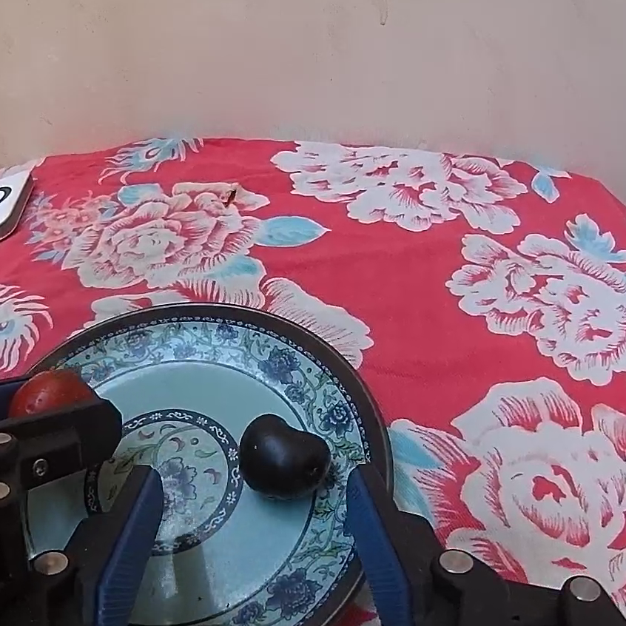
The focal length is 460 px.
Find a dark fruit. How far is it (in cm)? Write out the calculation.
Position in the image: (283, 457)
Endpoints: (240, 440), (324, 482)
Size in the image = sqrt((324 - 240)^2 + (482 - 440)^2) = 94 px
Actual size ≈ 2.8 cm
Depth = focal length * actual size / size in the image = 460 * 2.8 / 94 = 13.7 cm
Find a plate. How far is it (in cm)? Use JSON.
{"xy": [220, 317], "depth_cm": 18.4}
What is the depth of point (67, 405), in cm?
11.6
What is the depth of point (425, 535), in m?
0.085
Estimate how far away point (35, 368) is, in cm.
17.0
